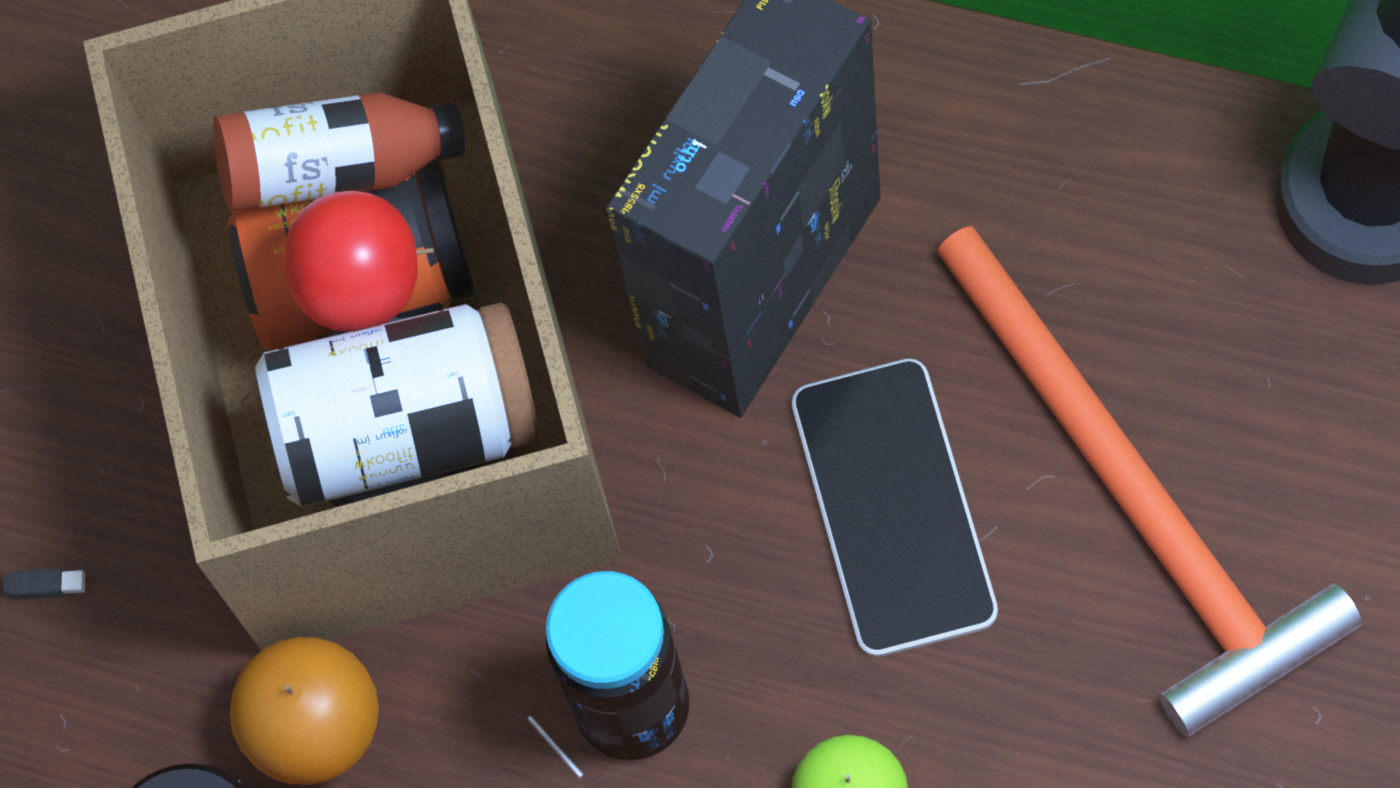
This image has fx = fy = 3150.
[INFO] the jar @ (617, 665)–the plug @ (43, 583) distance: 37 cm
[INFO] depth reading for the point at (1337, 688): 166 cm
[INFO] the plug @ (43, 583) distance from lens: 172 cm
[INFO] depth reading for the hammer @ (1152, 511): 167 cm
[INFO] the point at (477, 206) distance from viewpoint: 179 cm
